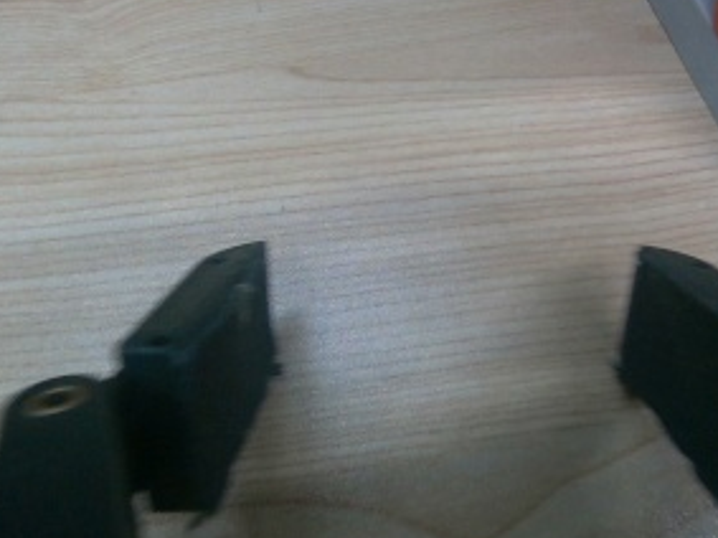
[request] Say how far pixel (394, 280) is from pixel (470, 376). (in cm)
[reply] approximately 2.5 cm
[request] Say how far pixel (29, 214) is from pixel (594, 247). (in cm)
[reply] approximately 12.2 cm
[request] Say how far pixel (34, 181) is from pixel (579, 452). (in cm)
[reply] approximately 12.8 cm
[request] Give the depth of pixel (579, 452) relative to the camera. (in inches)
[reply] approximately 3.8 in
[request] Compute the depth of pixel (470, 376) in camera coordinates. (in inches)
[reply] approximately 4.1 in
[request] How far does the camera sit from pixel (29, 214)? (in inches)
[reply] approximately 4.9 in
